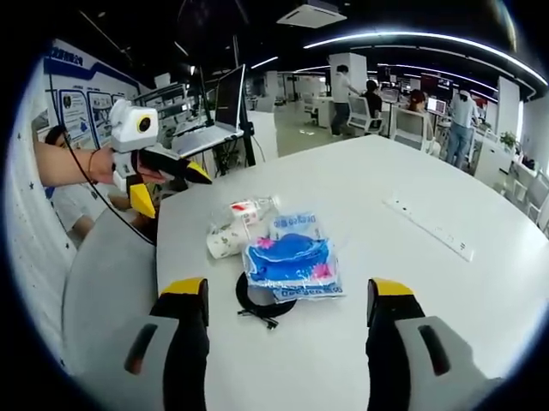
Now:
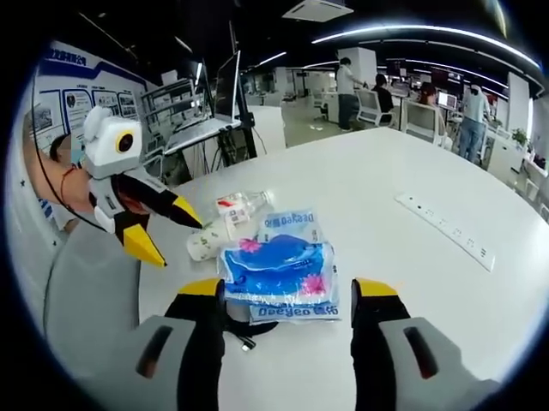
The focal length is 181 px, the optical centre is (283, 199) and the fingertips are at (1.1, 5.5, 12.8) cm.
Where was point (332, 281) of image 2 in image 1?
[336, 268]
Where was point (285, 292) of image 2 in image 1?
[301, 277]
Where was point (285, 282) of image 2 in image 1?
[300, 270]
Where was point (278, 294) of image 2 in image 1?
[295, 279]
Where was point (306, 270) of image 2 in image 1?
[315, 259]
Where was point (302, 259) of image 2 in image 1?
[311, 251]
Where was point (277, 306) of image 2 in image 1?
[295, 289]
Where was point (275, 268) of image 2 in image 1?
[292, 258]
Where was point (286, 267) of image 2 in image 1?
[300, 257]
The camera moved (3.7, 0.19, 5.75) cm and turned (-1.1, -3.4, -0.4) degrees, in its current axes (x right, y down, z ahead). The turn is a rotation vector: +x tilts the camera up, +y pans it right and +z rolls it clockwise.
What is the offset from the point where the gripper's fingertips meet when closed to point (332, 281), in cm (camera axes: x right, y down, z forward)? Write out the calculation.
Same point in image 1: (336, 268)
Lens distortion: small
Corrected for the turn = (336, 268) rotated by (1.1, 3.4, 0.4) degrees = (347, 266)
Disparity in x = 347 - 332 = 15 px
Pixels from centre = 347 - 283 = 64 px
Depth = (focal length * move right - pixels from centre * move ahead) / disparity = (181 * 3.7 - 64 * 5.75) / 15 = (669.7 - 368) / 15 = 301.7 / 15 = 20.1 cm
Right of the camera: about 6.0 cm
Down from the camera: about 10.1 cm
From the fingertips = (right, down, depth) - fingertips = (6.0, 10.1, 20.1) - (1.1, 5.5, 12.8) = (4.9, 4.6, 7.3) cm
Is that point where the fingertips would close? no
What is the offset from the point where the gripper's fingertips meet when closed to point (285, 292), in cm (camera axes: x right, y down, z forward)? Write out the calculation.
Same point in image 1: (301, 277)
Lens distortion: small
Corrected for the turn = (301, 277) rotated by (1.1, 3.4, 0.4) degrees = (311, 274)
Disparity in x = 311 - 285 = 26 px
Pixels from centre = 311 - 283 = 28 px
Depth = (focal length * move right - pixels from centre * move ahead) / disparity = (181 * 3.7 - 28 * 5.75) / 26 = (669.7 - 161) / 26 = 508.7 / 26 = 19.6 cm
Right of the camera: about 0.2 cm
Down from the camera: about 11.1 cm
From the fingertips = (right, down, depth) - fingertips = (0.2, 11.1, 19.6) - (1.1, 5.5, 12.8) = (-0.9, 5.6, 6.8) cm
Is that point where the fingertips would close? no
